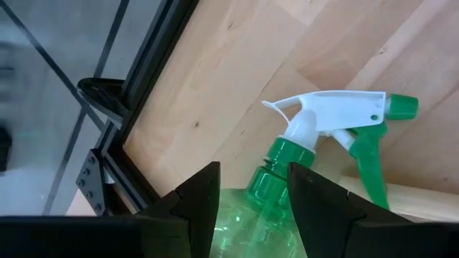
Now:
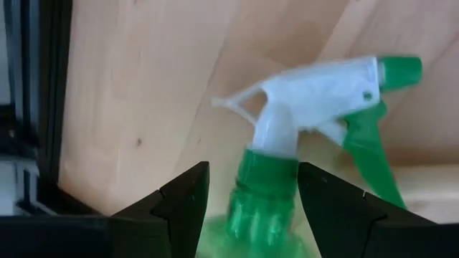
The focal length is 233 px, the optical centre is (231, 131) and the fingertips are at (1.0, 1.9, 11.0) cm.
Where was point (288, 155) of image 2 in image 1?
[308, 148]
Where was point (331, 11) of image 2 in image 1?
[361, 57]
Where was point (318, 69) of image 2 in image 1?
[343, 93]
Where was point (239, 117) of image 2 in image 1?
[278, 119]
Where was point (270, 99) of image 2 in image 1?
[303, 107]
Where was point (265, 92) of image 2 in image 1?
[301, 101]
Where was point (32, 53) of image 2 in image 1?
[152, 48]
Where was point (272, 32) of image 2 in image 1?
[316, 63]
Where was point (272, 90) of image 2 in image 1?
[306, 101]
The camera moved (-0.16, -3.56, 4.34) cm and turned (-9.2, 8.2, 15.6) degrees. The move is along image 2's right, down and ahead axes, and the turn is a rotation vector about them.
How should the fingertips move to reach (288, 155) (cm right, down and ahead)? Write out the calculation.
Same point in image 1: (308, 148)
Lens distortion: small
Corrected for the turn = (308, 148) rotated by (9.2, -8.2, -15.6) degrees = (270, 95)
Disparity in y = 95 − 155 = -60 px
Pixels from centre = 95 − 131 = -36 px
Depth = (focal length × move down − pixels from centre × move ahead) ÷ disparity = (233 × (-3.56) − (-36) × 4.34) ÷ (-60) = (-829.48 − (-156.24)) ÷ (-60) = -673.24 ÷ (-60) = 11.2 cm
Right of the camera = (x − centre x) × depth ÷ focal length = (288 − 231) × 11.2 ÷ 233 = 2.7 cm
Down from the camera = (y − centre y) × depth ÷ focal length = (155 − 131) × 11.2 ÷ 233 = 1.2 cm
From the fingertips = (right, down, depth) − fingertips = (2.7, 1.2, 11.2) − (1.0, 1.9, 11.0) = (1.7, -0.7, 0.2) cm
Between the fingers? yes
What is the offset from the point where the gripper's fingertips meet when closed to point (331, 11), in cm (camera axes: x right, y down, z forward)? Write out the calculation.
Same point in image 1: (361, 57)
Lens distortion: small
Corrected for the turn = (361, 57) rotated by (9.2, -8.2, -15.6) degrees = (299, -9)
Disparity in x = 299 − 331 = -32 px
Pixels from centre = 299 − 231 = 68 px
Depth = (focal length × move right − pixels from centre × move ahead) ÷ disparity = (233 × (-0.16) − 68 × 4.34) ÷ (-32) = (-37.28 − 295.12) ÷ (-32) = -332.4 ÷ (-32) = 10.4 cm
Right of the camera = (x − centre x) × depth ÷ focal length = (331 − 231) × 10.4 ÷ 233 = 4.5 cm
Down from the camera = (y − centre y) × depth ÷ focal length = (11 − 131) × 10.4 ÷ 233 = -5.4 cm
From the fingertips = (right, down, depth) − fingertips = (4.5, -5.4, 10.4) − (1.0, 1.9, 11.0) = (3.5, -7.3, -0.6) cm
Between the fingers? no
